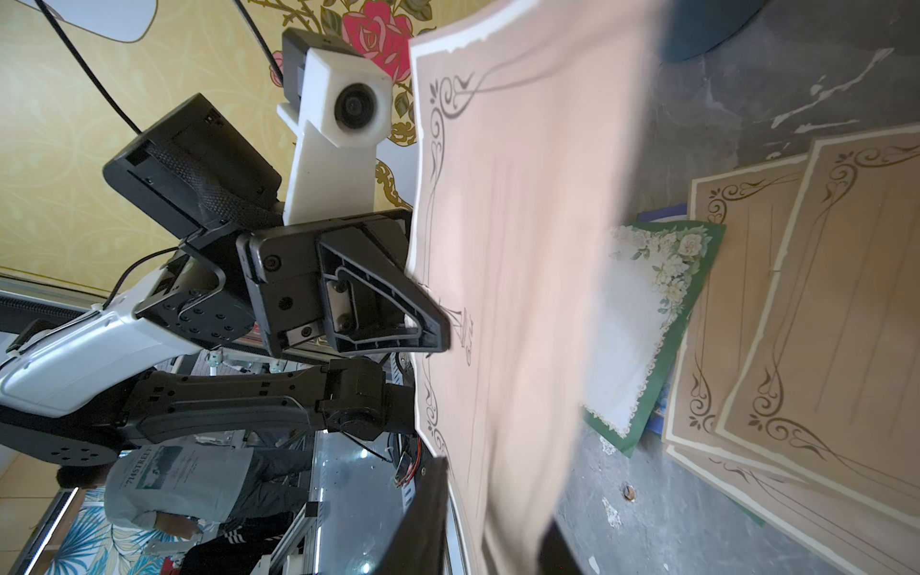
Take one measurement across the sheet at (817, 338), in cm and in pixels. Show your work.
Real span ≈ 18.8 cm
Edge pixels: (817, 140), (817, 483)
Span in the image = 483 − 140 = 343 px
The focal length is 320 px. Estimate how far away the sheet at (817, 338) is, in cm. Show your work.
Depth = focal length × real span / span in the image = 320 × 18.8 / 343 = 17.5 cm
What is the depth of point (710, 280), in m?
0.227
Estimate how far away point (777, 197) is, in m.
0.212
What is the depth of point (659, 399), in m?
0.238
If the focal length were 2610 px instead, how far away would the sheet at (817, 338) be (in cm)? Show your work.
Depth = focal length × real span / span in the image = 2610 × 18.8 / 343 = 143.1 cm
